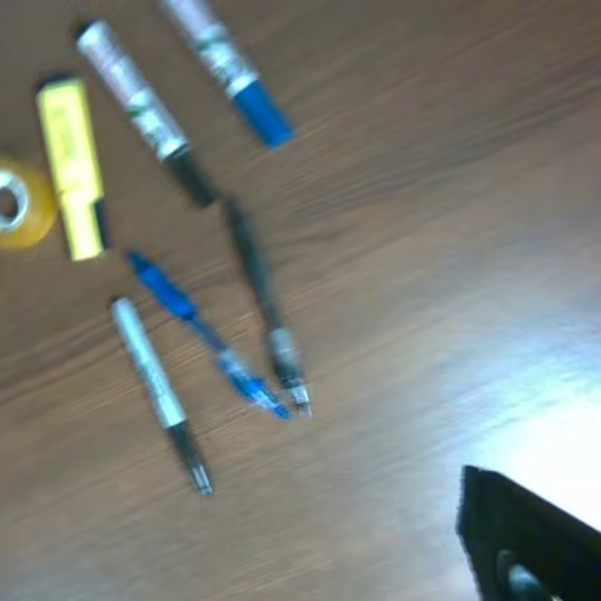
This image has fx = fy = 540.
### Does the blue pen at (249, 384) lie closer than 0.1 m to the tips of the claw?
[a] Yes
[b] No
[b]

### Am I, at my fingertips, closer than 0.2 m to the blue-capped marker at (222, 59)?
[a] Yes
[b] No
[b]

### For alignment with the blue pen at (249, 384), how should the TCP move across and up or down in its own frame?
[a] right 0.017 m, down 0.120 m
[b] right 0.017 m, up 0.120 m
[a]

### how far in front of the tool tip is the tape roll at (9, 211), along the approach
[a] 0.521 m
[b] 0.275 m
[b]

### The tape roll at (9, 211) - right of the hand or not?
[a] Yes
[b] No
[b]

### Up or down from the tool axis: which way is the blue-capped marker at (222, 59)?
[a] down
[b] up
[b]

